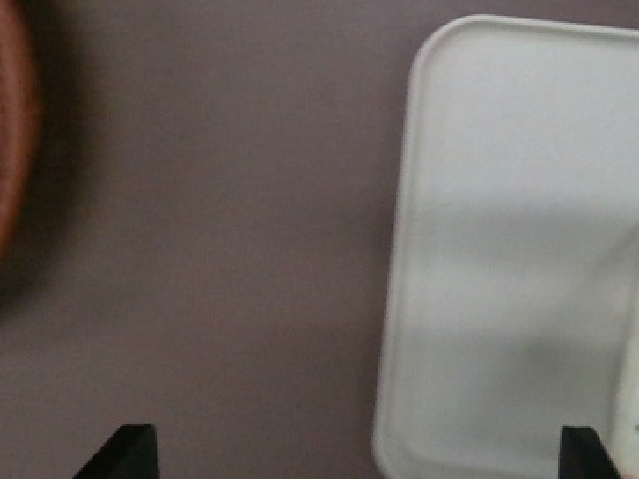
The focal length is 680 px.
Question: Right or left: which way to slide the gripper toward the tray near (551,173)?
Answer: Right, as far as I can tell.

Question: How far away does the tray near (551,173) sit from the point where this was shot?
Answer: Close to 34.8 centimeters.

Question: How far do you have to raise or lower the gripper, in its own frame, to point straight at the tray near (551,173)?
Answer: Offset is 4.3 centimeters up.

